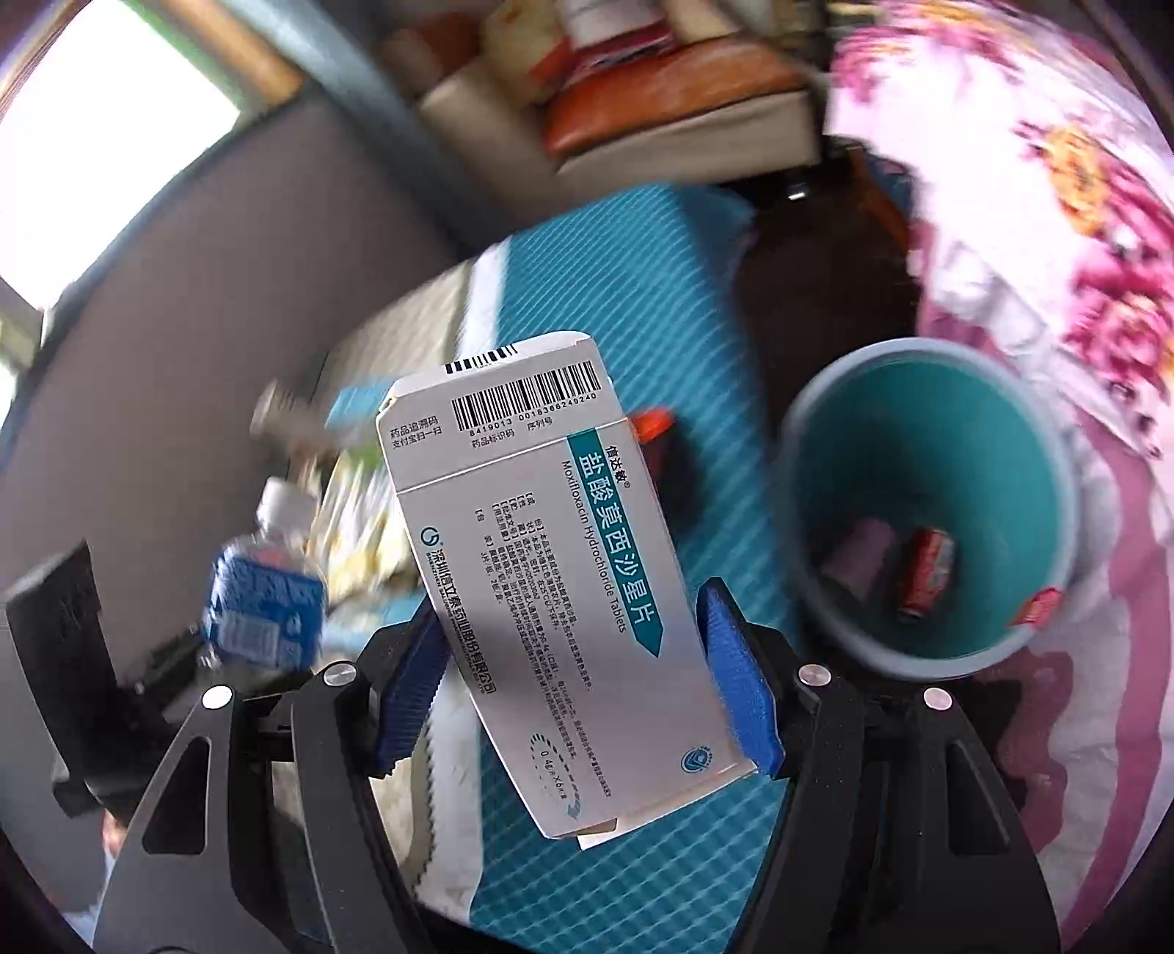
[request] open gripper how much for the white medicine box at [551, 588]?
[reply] roughly 6.0 cm
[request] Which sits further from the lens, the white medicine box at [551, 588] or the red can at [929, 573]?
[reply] the red can
